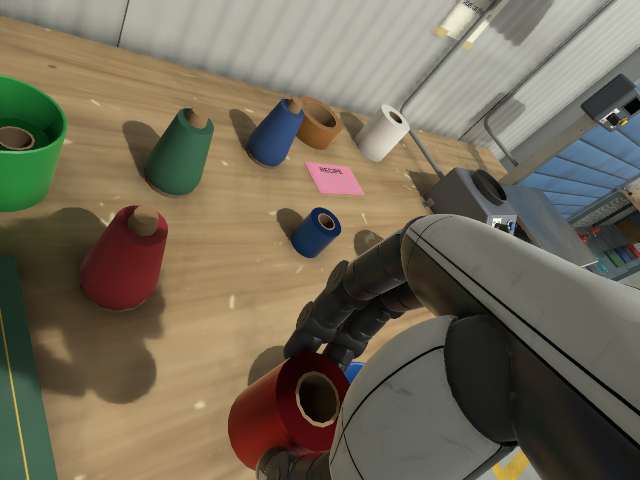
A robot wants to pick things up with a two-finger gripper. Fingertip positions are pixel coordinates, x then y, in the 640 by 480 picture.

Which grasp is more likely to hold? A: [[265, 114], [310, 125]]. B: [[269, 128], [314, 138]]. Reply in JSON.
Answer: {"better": "A", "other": "misses"}

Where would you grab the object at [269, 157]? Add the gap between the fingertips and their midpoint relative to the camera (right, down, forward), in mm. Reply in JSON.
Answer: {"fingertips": [[269, 101], [301, 134]], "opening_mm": 74, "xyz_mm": [-54, -194, 602]}

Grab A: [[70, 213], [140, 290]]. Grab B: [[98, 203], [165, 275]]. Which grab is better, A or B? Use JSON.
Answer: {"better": "B", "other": "slips"}

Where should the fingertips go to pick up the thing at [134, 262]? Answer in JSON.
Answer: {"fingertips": [[91, 228], [174, 256]]}

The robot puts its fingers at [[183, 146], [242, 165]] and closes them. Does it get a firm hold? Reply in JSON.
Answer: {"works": false, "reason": "finger_hits_object"}

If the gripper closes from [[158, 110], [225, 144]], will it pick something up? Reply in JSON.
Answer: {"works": true}

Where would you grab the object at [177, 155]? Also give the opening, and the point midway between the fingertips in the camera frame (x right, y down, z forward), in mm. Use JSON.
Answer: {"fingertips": [[160, 120], [217, 149]], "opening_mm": 70, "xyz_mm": [-156, -125, 453]}

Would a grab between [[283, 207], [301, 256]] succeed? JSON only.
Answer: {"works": false, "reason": "slips"}

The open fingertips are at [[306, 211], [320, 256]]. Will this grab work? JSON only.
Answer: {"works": true}

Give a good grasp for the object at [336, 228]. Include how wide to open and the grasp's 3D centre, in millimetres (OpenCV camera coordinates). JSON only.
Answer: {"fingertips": [[297, 216], [333, 250]], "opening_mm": 75, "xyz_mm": [-7, -10, 576]}

